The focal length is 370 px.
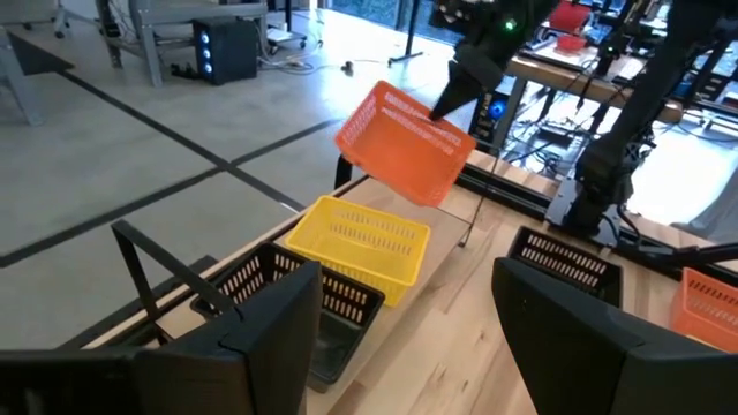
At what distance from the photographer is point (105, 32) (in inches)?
128.25

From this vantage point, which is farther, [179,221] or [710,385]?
[179,221]

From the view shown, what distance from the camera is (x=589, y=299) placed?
0.077 metres

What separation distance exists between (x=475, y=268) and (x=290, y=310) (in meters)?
0.543

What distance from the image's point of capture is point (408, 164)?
1.613 feet

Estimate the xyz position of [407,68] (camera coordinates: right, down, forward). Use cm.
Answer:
(40.0, -163.6, 427.0)

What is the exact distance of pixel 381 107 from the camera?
0.499m

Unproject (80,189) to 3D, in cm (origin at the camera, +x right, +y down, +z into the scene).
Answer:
(-153.9, -11.4, 194.2)

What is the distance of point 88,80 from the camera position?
3.071 meters

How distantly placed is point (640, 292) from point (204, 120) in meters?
2.856

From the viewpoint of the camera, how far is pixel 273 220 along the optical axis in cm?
192.8

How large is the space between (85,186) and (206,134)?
82.8cm

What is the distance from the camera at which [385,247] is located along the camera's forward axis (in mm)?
495

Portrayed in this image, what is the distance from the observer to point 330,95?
3486mm

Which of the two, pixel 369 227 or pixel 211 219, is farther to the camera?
pixel 211 219

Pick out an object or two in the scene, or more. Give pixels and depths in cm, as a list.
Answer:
- red-orange basket (403, 145): 49.6 cm

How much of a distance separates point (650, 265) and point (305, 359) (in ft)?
2.451

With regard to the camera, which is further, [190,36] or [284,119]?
[190,36]
